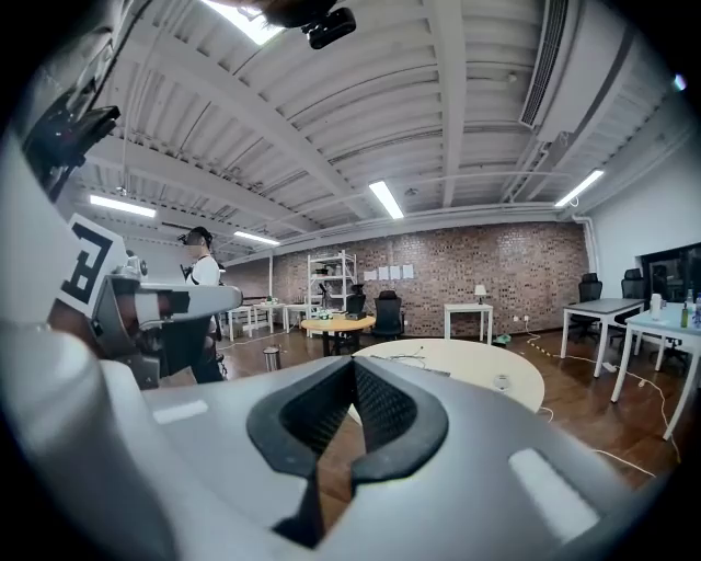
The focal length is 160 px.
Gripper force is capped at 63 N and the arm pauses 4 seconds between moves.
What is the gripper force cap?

The gripper force cap is 63 N.

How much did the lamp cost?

I can't tell the lamp's price from a photo.

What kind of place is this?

It is an indoor workspace with a brick wall, desks and office chairs.

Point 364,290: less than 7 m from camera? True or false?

True.

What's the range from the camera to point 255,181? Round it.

Around 2.3 m.

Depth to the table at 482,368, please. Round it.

Around 0.6 m.

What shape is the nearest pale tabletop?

Round

